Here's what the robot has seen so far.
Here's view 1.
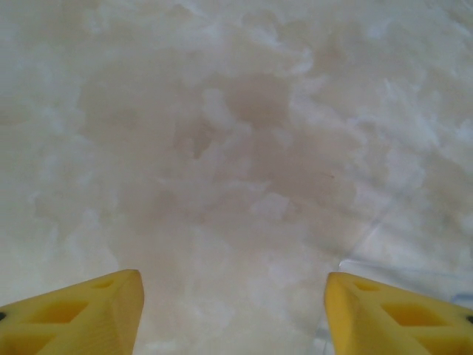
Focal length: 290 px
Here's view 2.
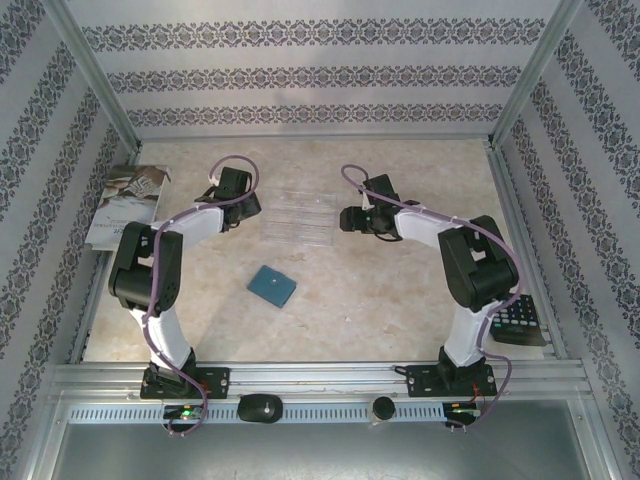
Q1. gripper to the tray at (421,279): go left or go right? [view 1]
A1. right

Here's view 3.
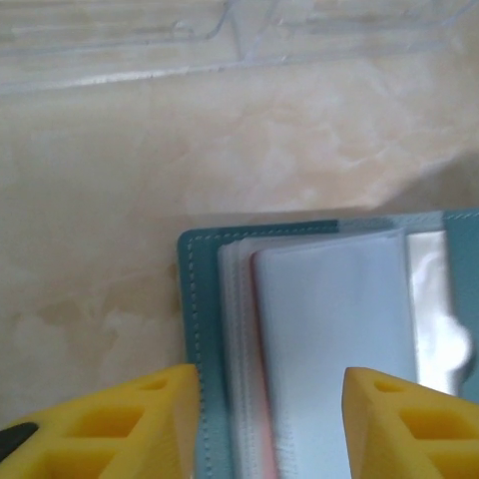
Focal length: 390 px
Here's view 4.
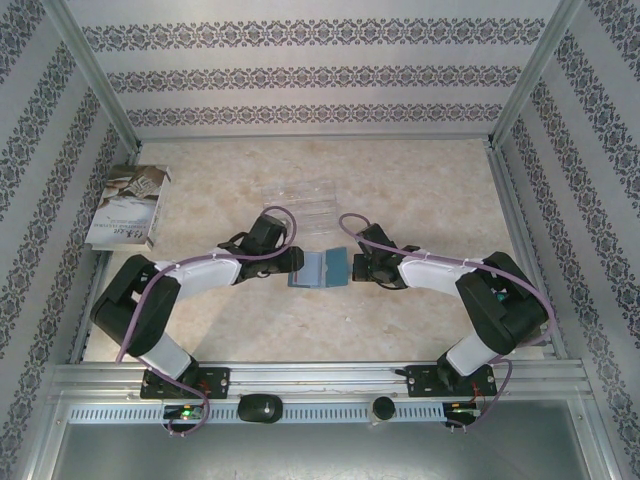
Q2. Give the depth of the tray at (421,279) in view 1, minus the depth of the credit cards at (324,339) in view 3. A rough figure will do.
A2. 4cm

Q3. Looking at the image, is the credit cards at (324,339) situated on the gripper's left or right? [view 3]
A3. right

